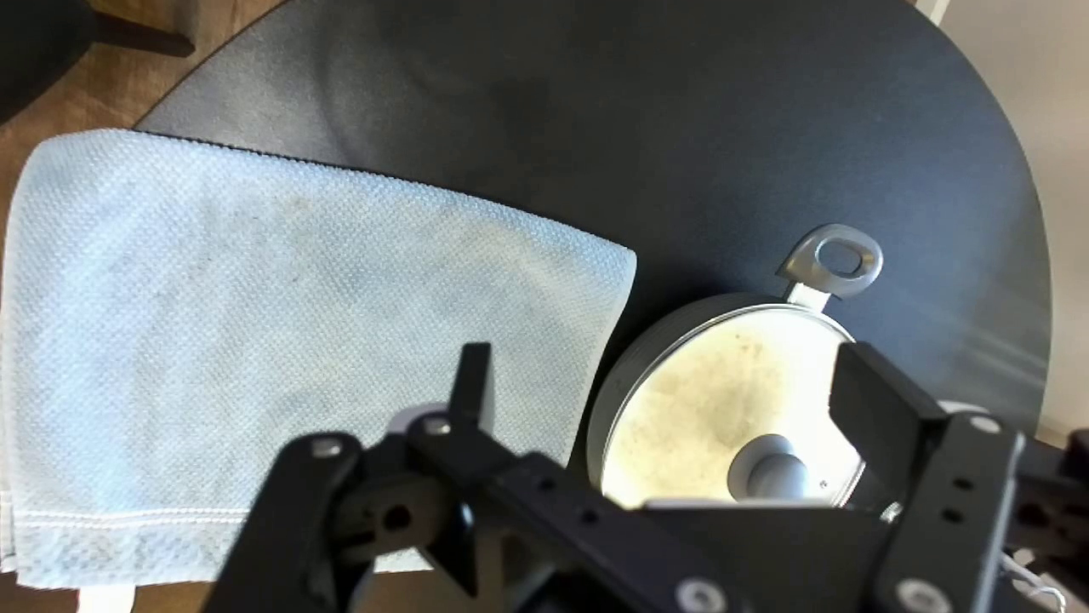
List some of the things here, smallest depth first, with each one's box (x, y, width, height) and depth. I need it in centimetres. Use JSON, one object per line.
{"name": "light blue towel", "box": [0, 130, 635, 457], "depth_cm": 43.3}
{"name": "silver pot with lid", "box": [587, 224, 296, 283], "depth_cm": 60.1}

